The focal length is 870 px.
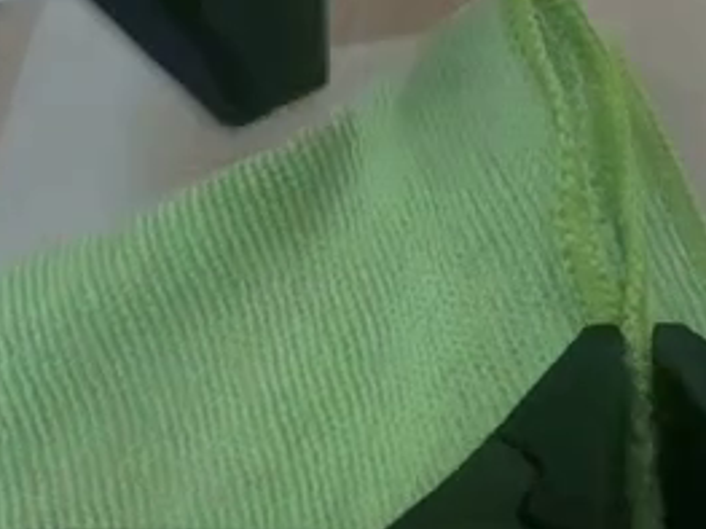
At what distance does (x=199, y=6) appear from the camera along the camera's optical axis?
11.4 centimetres

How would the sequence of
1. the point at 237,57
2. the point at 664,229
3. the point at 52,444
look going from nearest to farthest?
1. the point at 237,57
2. the point at 664,229
3. the point at 52,444

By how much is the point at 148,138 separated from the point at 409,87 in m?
0.062

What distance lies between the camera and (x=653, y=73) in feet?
0.517

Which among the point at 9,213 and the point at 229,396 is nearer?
the point at 229,396

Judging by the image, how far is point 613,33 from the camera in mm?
164

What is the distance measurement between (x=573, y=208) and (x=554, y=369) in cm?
5.6

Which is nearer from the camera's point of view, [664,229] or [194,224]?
[664,229]

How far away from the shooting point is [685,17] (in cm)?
15.9

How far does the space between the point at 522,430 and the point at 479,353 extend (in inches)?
2.58

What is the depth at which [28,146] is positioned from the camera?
0.209 metres

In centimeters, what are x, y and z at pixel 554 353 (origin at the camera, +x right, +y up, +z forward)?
(3.1, -1.4, 13.3)

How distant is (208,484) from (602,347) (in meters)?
0.080

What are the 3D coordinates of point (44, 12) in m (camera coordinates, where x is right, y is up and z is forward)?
(-0.071, 0.060, 0.221)

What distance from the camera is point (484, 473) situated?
0.220 feet

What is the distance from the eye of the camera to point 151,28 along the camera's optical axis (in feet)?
0.388

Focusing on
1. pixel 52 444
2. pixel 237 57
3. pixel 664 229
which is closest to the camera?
pixel 237 57

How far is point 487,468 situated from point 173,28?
0.244 feet

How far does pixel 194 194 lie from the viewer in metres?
0.165

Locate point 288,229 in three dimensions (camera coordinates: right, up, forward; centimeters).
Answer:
(-1.1, 0.6, 16.0)

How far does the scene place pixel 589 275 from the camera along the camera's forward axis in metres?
0.134

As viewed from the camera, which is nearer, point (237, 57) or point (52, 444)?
point (237, 57)
